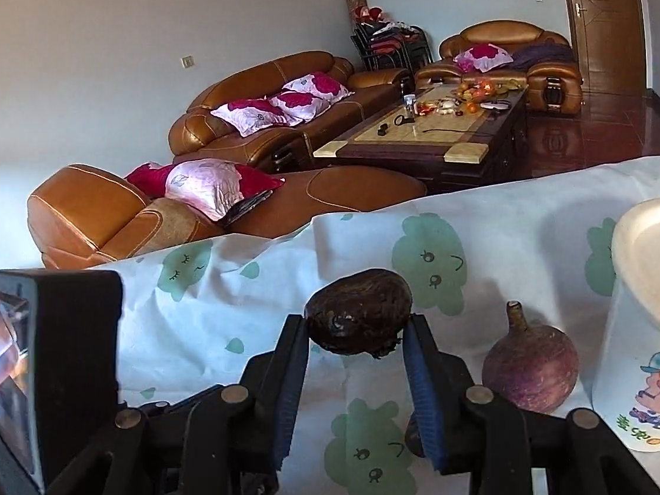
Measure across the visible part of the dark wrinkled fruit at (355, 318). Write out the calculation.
True size ~ 3.0 cm
Endpoints: (352, 354), (361, 272)
Size in the image = sqrt((361 - 352)**2 + (354 - 272)**2) = 82 px
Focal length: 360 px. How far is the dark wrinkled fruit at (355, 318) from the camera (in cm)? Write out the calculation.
Distance = focal length * true size / size in the image = 360 * 3.0 / 82 = 13.2 cm
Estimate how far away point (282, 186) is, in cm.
152.1
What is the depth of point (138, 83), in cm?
208.8
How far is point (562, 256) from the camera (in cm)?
19.4
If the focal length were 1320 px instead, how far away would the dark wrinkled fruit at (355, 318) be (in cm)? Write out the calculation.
Distance = focal length * true size / size in the image = 1320 * 3.0 / 82 = 48.3 cm
